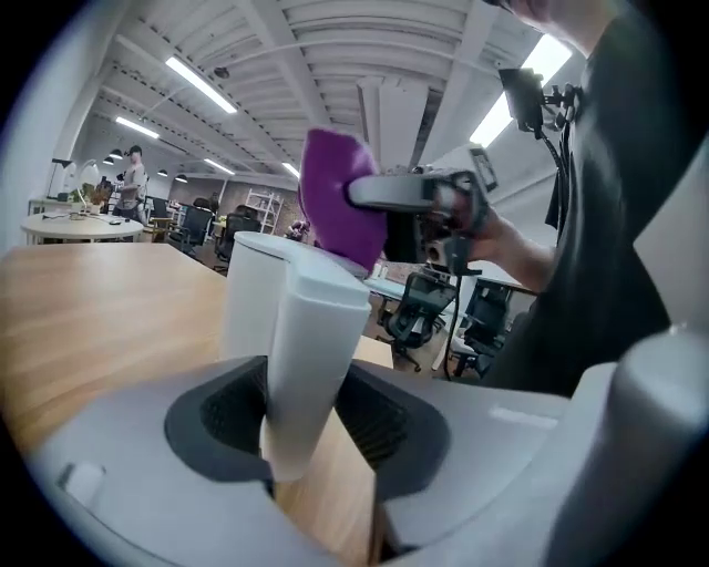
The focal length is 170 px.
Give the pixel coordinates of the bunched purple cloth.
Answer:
(331, 204)

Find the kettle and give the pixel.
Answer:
[254, 294]

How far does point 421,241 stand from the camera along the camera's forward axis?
0.160 metres
